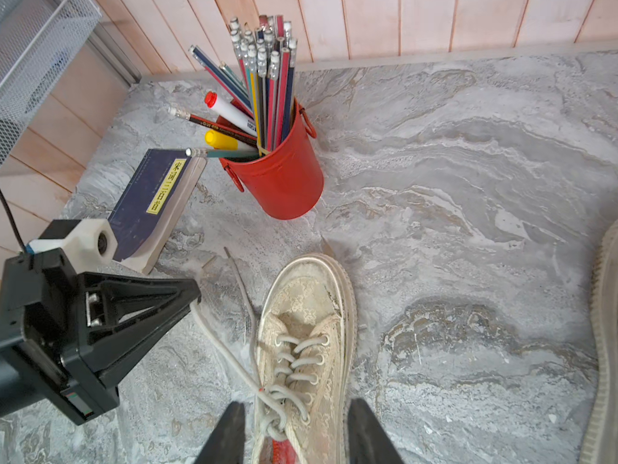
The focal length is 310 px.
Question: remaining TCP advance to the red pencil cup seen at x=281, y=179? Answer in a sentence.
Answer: Projected onto the approach axis, the distance from the fingertips to the red pencil cup seen at x=281, y=179 comes to 0.261 m.

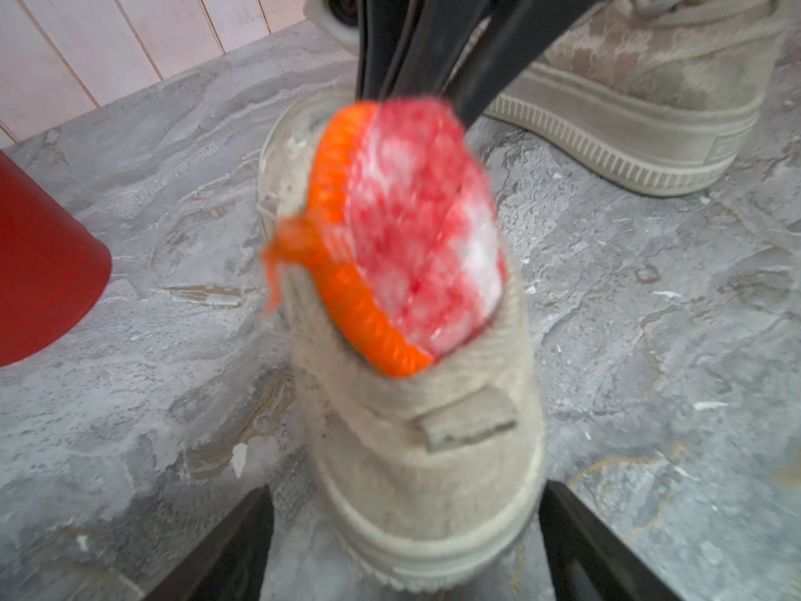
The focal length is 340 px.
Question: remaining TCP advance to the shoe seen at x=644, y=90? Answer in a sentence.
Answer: Projected onto the approach axis, the distance from the fingertips to the shoe seen at x=644, y=90 comes to 0.144 m.

